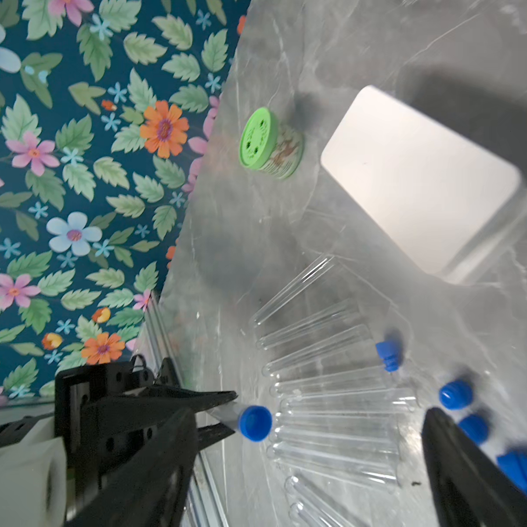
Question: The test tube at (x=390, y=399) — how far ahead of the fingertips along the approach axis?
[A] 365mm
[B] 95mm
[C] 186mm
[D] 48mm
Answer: B

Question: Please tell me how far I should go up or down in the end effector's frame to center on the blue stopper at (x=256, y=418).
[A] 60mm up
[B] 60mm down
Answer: B

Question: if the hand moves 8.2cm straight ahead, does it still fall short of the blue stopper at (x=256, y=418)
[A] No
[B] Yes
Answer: A

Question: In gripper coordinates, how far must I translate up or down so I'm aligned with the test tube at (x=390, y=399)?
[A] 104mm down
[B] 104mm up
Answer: A

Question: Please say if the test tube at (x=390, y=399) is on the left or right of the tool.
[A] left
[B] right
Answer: B

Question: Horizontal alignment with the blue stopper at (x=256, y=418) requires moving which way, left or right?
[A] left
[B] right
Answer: A

